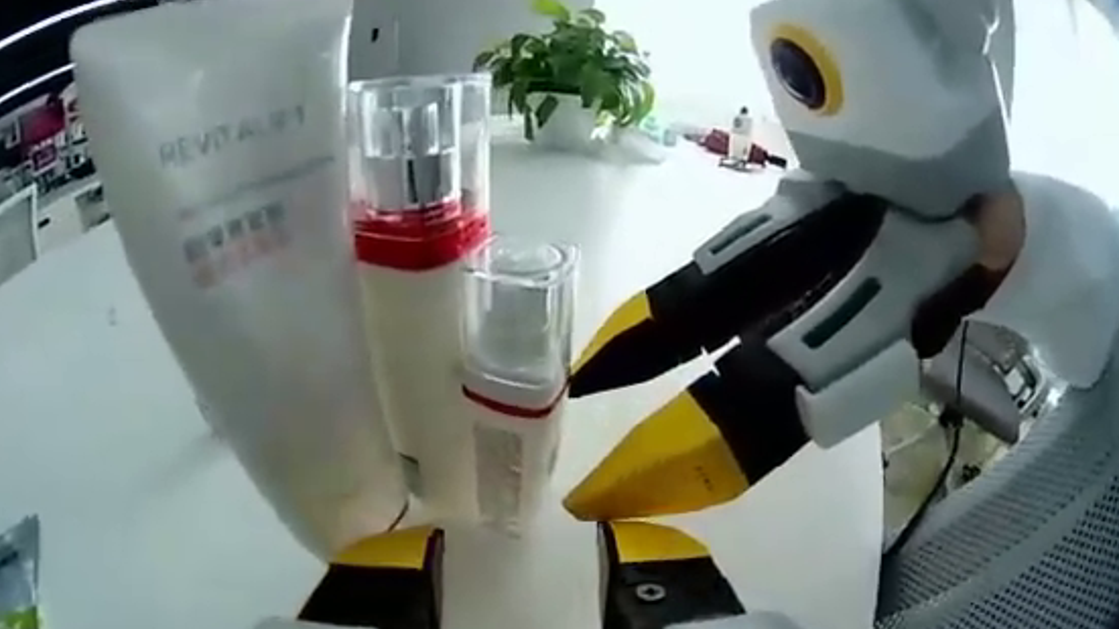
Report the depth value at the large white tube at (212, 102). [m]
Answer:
around 0.05m
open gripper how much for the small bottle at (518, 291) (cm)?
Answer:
around 3cm
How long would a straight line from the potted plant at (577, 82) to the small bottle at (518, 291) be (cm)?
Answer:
around 82cm
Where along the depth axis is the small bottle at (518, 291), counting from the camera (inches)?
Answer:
around 4in
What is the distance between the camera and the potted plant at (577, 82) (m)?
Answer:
around 0.76m
